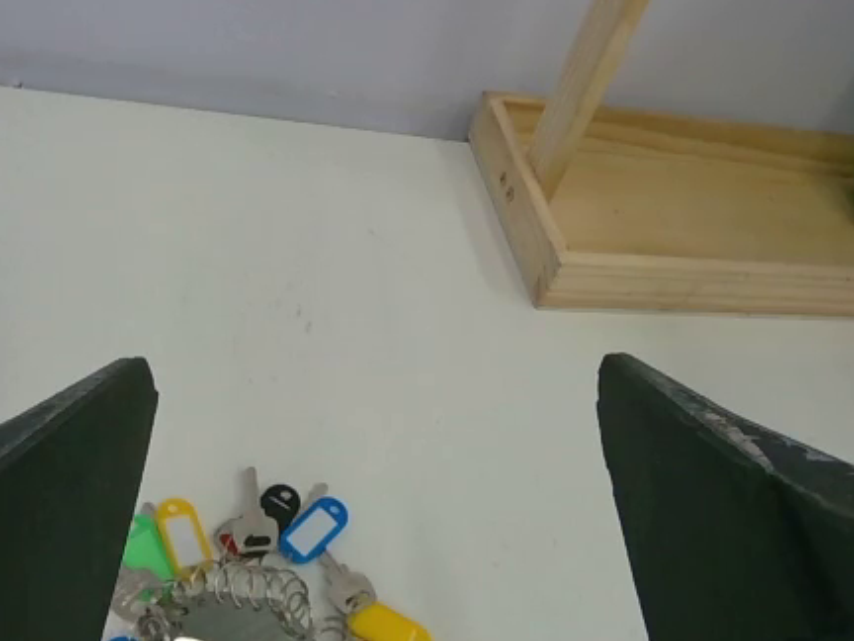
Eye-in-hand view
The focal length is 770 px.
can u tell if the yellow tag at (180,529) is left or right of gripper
left
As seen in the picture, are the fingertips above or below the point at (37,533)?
above
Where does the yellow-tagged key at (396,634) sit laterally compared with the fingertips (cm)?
right by 0.9
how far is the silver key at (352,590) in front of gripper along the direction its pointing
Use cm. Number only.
5.0
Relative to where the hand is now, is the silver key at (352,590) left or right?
left
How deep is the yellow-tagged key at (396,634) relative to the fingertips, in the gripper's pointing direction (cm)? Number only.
2.8
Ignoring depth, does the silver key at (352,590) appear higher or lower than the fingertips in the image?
lower
